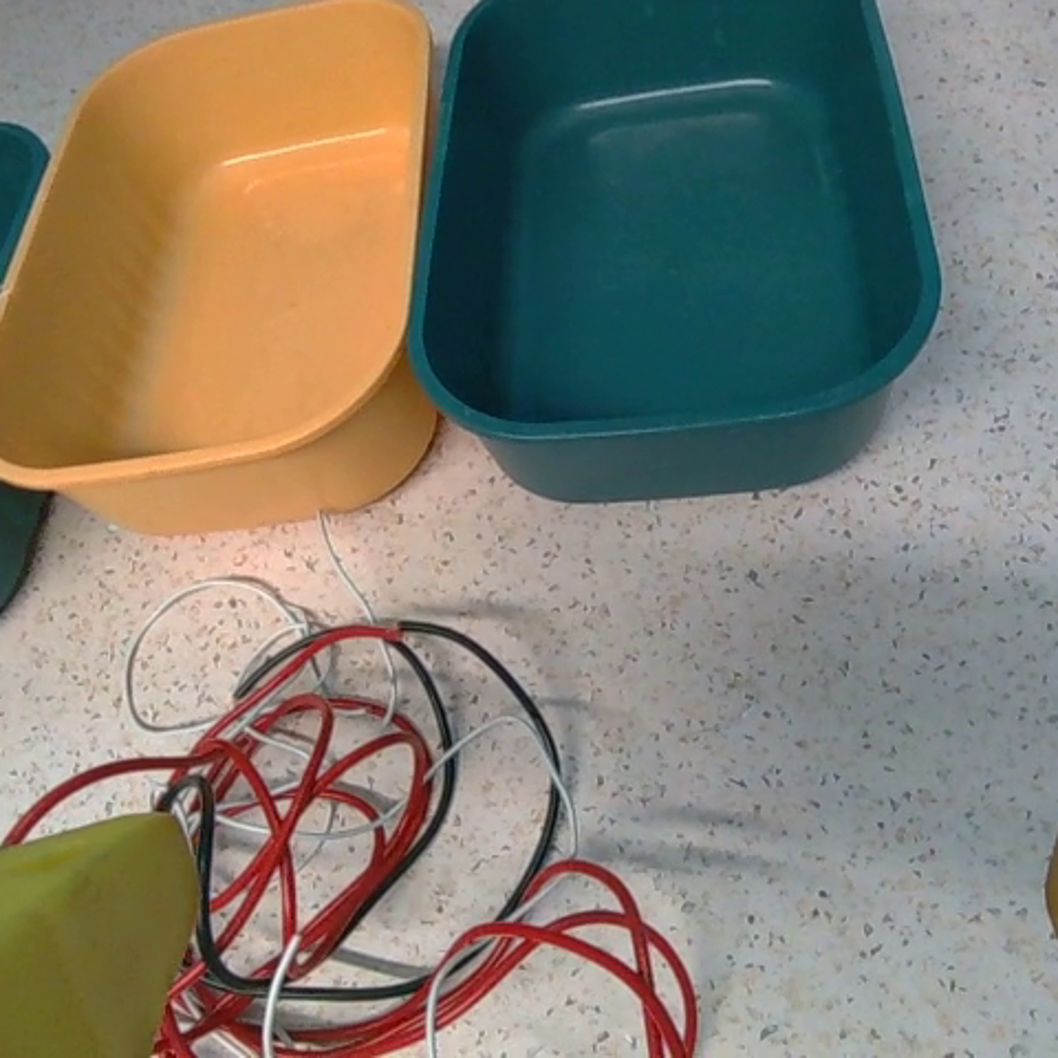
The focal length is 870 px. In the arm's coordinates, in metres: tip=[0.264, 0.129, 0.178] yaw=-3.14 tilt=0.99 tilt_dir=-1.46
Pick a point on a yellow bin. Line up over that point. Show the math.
Yellow bin: pixel (190, 369)
Where the gripper would land: (716, 965)
Error right in the image ≈ -0.212 m
Error up in the image ≈ 0.235 m
Image right, in the arm's axes = (cos(yaw), sin(yaw)) = (cos(-3.14), sin(-3.14)) = (-1.000, -0.002)
Image up, in the arm's axes = (-sin(yaw), cos(yaw)) = (0.002, -1.000)
Move = error right × image right + error up × image up = -0.212 × (-1.000, -0.002) + 0.235 × (0.002, -1.000) = (0.212, -0.235) m
Goal = tip + move = (0.264, 0.129) + (0.212, -0.235) = (0.476, -0.106) m
Distance to move = √(0.212² + (-0.235)²) = 0.316 m
Already lined up (within 0.02 m)? 0.316 ≥ 0.02, so no
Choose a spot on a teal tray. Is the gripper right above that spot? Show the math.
Teal tray: pixel (675, 287)
Where the gripper would land: (716, 965)
Error right in the image ≈ 0.000 m
Error up in the image ≈ 0.246 m
Image right, in the arm's axes = (cos(yaw), sin(yaw)) = (cos(-3.14), sin(-3.14)) = (-1.000, -0.002)
Image up, in the arm's axes = (-sin(yaw), cos(yaw)) = (0.002, -1.000)
Move = error right × image right + error up × image up = 0.000 × (-1.000, -0.002) + 0.246 × (0.002, -1.000) = (0.000, -0.246) m
Goal = tip + move = (0.264, 0.129) + (0.000, -0.246) = (0.264, -0.117) m
Distance to move = √(0.000² + (-0.246)²) = 0.246 m
Lined up (within 0.02 m)? 0.246 ≥ 0.02, so no
